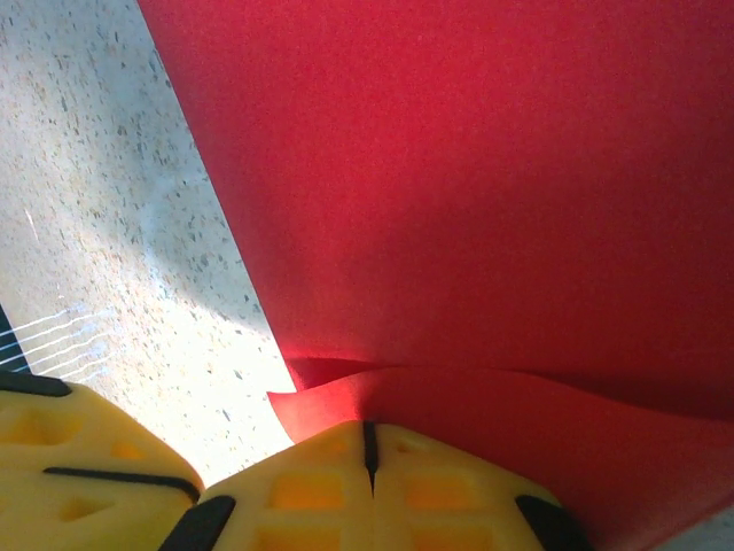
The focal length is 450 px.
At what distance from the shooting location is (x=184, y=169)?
0.360ft

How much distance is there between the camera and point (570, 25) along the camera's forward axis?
0.146 ft

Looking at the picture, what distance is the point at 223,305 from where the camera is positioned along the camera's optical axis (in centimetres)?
12.2

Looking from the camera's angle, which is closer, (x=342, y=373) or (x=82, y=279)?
(x=342, y=373)

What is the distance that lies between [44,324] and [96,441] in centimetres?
34.8

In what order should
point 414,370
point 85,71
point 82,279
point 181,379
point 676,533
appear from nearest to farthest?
point 676,533
point 414,370
point 85,71
point 181,379
point 82,279

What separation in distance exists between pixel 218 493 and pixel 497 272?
0.049 m

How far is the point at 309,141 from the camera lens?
75 millimetres

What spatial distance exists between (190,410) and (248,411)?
52 millimetres

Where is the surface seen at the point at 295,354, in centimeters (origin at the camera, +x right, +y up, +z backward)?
(-1.7, -1.7, -10.3)

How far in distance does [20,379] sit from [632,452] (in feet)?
0.343

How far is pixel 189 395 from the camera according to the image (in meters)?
0.169

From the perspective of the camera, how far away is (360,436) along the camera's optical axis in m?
0.081

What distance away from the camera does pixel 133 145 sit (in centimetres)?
12.5

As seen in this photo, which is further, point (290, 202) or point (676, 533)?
point (290, 202)

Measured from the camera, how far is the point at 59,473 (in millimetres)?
67

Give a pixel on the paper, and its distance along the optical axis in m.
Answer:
(483, 171), 0.056 m

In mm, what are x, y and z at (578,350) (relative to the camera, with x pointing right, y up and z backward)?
(26, -9, -56)
